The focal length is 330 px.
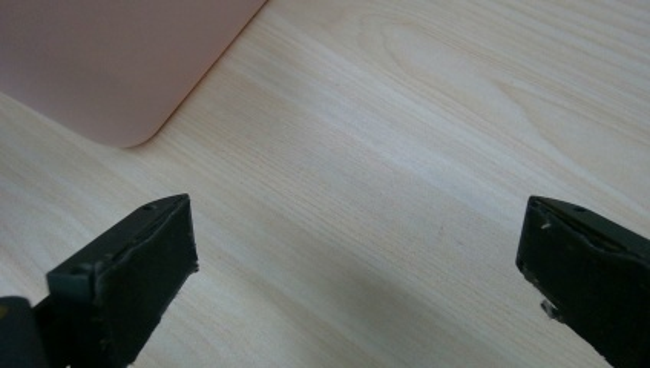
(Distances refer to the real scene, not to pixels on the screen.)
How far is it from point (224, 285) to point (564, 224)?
13.2 cm

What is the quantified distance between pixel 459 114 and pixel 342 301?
11.0cm

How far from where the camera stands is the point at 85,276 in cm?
5.6

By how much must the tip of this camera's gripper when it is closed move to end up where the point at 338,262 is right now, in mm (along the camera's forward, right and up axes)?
(41, -3, -30)

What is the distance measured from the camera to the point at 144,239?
69mm

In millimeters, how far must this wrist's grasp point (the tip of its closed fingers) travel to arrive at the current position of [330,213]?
48

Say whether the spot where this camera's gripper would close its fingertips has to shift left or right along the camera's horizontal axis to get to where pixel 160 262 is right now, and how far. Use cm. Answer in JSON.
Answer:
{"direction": "left", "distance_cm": 4.5}

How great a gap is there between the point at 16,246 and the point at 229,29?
5.98 inches

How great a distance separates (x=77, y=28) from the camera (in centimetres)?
11.0

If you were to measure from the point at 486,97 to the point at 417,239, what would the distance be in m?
0.085

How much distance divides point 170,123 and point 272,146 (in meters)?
0.057

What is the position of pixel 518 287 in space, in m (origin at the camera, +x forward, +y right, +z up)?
(0.147, 0.086, -0.046)

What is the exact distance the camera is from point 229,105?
179mm

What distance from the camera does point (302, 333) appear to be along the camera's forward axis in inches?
5.71

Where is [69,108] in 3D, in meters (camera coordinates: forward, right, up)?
(0.133, -0.102, 0.030)

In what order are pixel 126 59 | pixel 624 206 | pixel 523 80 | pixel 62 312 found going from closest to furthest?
pixel 62 312
pixel 126 59
pixel 624 206
pixel 523 80

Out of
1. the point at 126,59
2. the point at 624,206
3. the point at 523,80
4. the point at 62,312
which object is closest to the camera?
the point at 62,312

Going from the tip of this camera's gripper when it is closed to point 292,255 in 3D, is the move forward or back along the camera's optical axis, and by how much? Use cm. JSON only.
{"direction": "forward", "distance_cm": 4.3}

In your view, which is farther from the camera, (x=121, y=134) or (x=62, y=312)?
(x=121, y=134)

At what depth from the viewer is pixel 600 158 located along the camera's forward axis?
16.2 centimetres

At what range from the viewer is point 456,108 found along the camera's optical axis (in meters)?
0.173

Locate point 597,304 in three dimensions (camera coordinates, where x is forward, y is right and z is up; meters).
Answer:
(0.064, 0.053, -0.024)

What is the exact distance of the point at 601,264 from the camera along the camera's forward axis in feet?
0.207

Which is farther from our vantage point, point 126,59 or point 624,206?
point 624,206

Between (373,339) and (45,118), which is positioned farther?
(45,118)

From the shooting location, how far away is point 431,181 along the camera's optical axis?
0.533 feet

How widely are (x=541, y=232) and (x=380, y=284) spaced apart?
84 millimetres
